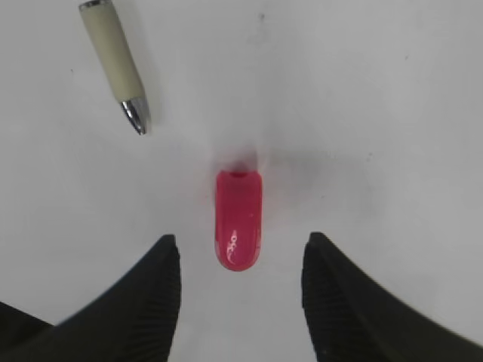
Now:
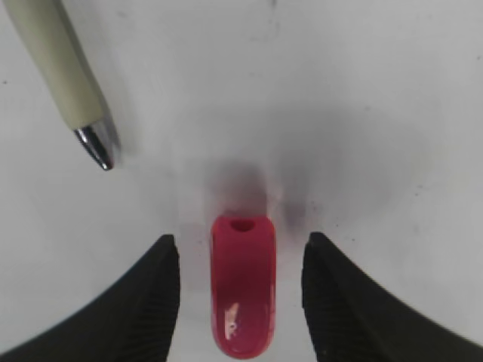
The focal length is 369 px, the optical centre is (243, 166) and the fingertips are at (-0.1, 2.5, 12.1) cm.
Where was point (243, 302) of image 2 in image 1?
[238, 228]
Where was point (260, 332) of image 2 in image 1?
[250, 248]
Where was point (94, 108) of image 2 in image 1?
[135, 88]
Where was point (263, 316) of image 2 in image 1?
[252, 237]
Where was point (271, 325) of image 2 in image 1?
[258, 244]
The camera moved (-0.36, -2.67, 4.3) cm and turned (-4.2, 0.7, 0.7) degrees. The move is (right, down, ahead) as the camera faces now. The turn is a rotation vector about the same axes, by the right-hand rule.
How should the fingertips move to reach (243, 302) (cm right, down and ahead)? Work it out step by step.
Same point in image 1: (238, 228)
Lens distortion: small
With the camera's turn undone = (238, 228) rotated by (4.2, -0.7, -0.7) degrees = (234, 201)
Parallax in y = 201 - 302 = -101 px
Pixels from centre = 201 - 166 = 35 px
Depth = (focal length × move down - pixels from centre × move ahead) / parallax = (369 × (-2.67) - 35 × 4.3) / (-101) = (-985.23 - 150.5) / (-101) = -1135.73 / (-101) = 11.2 cm
Right of the camera = (x - centre x) × depth / focal length = (243 - 243) × 11.2 / 369 = 0.0 cm
Down from the camera = (y - centre y) × depth / focal length = (302 - 166) × 11.2 / 369 = 4.1 cm
Offset = (right, down, depth) - fingertips = (0.0, 4.1, 11.2) - (-0.1, 2.5, 12.1) = (0.1, 1.6, -0.9) cm
If I closed now, would that point be between the fingertips? maybe
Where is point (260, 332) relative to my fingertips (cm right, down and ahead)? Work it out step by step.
Same point in image 1: (250, 248)
Lens distortion: small
With the camera's turn undone = (250, 248) rotated by (4.2, -0.7, -0.7) degrees = (246, 220)
Parallax in y = 220 - 332 = -112 px
Pixels from centre = 220 - 166 = 54 px
Depth = (focal length × move down - pixels from centre × move ahead) / parallax = (369 × (-2.67) - 54 × 4.3) / (-112) = (-985.23 - 232.2) / (-112) = -1217.43 / (-112) = 10.9 cm
Right of the camera = (x - centre x) × depth / focal length = (260 - 243) × 10.9 / 369 = 0.5 cm
Down from the camera = (y - centre y) × depth / focal length = (332 - 166) × 10.9 / 369 = 4.9 cm
Offset = (right, down, depth) - fingertips = (0.5, 4.9, 10.9) - (-0.1, 2.5, 12.1) = (0.6, 2.4, -1.2) cm
If I closed now, would that point be between the fingertips? maybe
